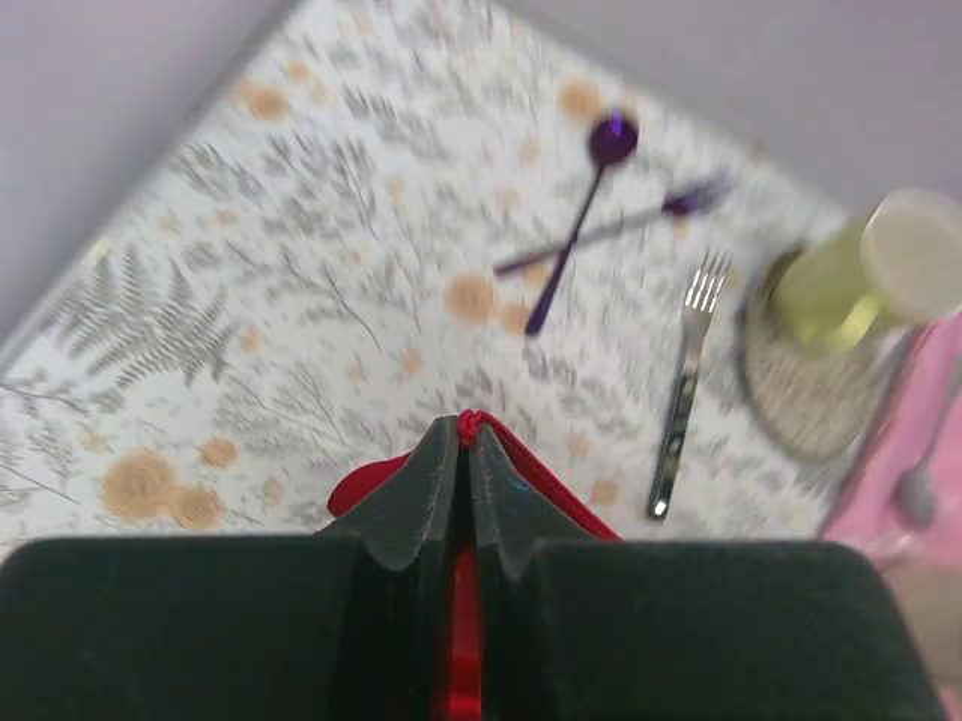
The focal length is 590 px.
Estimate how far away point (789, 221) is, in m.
0.505
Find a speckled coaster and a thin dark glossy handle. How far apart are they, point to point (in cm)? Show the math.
Speckled coaster: pixel (813, 398), depth ≈ 46.6 cm
Thin dark glossy handle: pixel (659, 499), depth ≈ 43.2 cm
Gap in the image plane ≈ 15.3 cm
Depth gap = 46.6 - 43.2 = 3.4 cm
Straight-line distance = √(gap in the image plane² + depth gap²) = √(15.3² + 3.4²) = 15.7 cm
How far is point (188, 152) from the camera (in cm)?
44.5
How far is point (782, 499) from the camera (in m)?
0.451
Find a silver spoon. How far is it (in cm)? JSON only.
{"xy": [917, 496], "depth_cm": 45.4}
